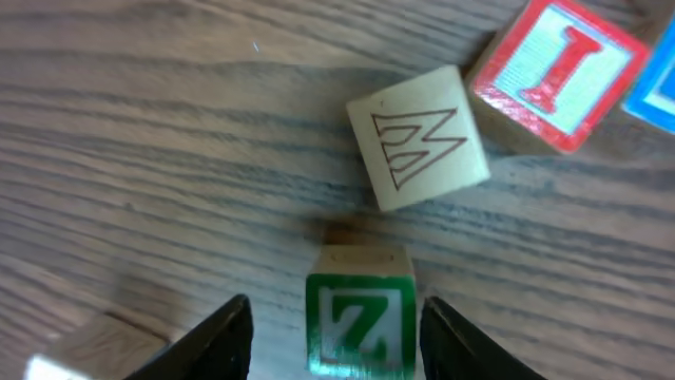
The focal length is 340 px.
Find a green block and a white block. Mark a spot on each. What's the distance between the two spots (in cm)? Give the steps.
Green block: at (360, 324), depth ≈ 9.3 cm
White block: at (419, 139), depth ≈ 8.6 cm
Gap across the image ≈ 5.1 cm
Depth gap = 9.3 - 8.6 = 0.7 cm
Total distance = sqrt(gap across the image^2 + depth gap^2) = sqrt(5.1^2 + 0.7^2) = 5.1 cm
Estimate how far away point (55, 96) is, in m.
0.132
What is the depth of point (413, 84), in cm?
8.5
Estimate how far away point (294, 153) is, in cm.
12.2
